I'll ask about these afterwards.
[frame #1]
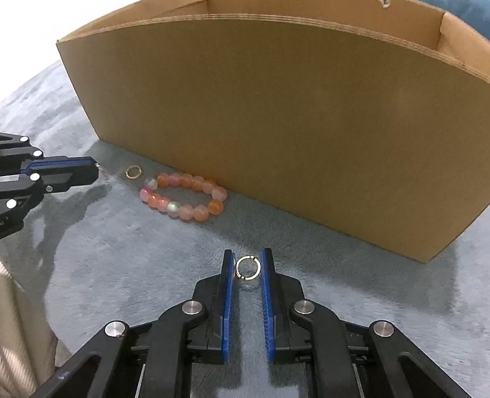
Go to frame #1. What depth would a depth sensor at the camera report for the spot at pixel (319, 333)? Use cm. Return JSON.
{"answer_cm": 6.6}
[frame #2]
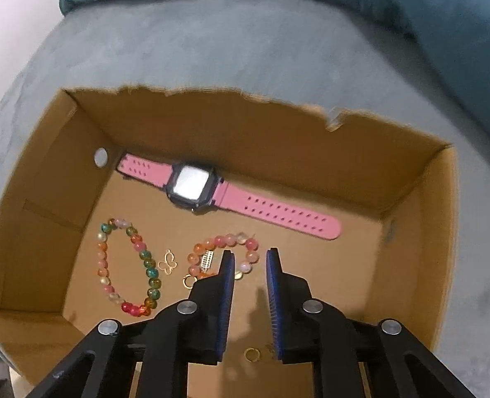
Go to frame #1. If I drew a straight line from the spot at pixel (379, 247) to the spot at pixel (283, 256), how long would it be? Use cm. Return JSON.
{"answer_cm": 5.7}
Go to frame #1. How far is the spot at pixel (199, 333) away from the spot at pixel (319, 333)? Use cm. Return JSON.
{"answer_cm": 3.7}
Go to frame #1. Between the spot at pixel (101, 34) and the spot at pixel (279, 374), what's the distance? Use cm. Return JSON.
{"answer_cm": 19.2}
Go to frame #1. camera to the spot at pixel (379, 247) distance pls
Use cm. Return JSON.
{"answer_cm": 13.0}
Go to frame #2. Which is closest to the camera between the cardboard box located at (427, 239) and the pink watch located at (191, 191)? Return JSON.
{"answer": "cardboard box"}
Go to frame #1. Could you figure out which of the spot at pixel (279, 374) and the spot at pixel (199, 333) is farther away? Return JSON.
{"answer": "spot at pixel (279, 374)"}
